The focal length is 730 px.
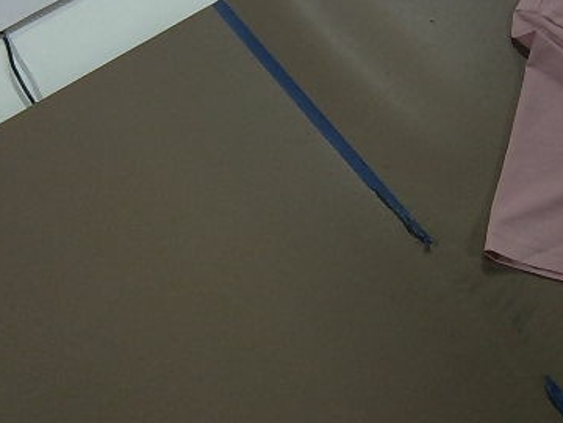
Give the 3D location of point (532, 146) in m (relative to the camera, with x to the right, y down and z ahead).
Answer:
(0.174, -0.045, 0.496)

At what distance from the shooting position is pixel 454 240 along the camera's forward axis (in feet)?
1.556

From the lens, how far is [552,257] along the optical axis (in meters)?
0.463

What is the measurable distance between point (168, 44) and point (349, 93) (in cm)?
14.4

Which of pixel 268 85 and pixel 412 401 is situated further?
pixel 268 85

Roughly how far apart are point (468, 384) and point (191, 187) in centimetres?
22.2

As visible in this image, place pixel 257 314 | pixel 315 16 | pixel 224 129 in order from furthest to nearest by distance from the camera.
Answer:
pixel 315 16 → pixel 224 129 → pixel 257 314

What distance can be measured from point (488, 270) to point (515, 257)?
0.019 meters

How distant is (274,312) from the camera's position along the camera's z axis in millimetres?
464

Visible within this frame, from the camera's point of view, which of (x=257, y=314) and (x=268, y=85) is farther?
(x=268, y=85)

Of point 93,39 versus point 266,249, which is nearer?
point 266,249

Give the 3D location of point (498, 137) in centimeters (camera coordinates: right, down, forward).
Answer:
(15.2, -5.2, 50.3)

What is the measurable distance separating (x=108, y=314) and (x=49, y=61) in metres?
0.307

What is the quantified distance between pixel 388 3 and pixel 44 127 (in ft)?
0.896

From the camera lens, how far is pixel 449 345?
44.8 cm

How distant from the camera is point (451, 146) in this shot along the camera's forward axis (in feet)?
1.645

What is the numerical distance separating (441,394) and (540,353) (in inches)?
2.61

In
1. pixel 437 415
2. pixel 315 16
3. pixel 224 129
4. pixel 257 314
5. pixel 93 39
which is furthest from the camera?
pixel 93 39

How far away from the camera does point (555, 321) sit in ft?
1.473

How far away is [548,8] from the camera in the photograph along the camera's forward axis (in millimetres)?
542

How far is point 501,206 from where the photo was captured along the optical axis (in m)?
0.479

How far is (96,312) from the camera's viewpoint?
18.62 inches

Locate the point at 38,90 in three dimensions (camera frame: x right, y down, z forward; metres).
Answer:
(-0.220, -0.110, 0.666)
